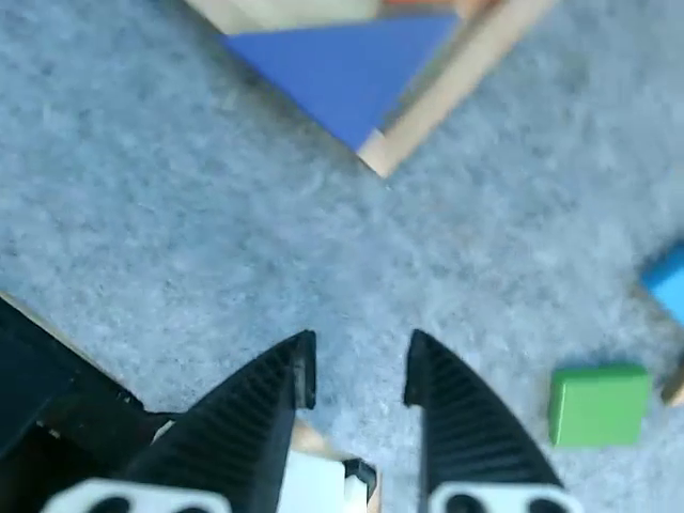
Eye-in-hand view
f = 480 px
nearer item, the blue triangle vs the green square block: the blue triangle
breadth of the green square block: 3.6 cm
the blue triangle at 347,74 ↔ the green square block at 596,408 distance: 15.8 cm
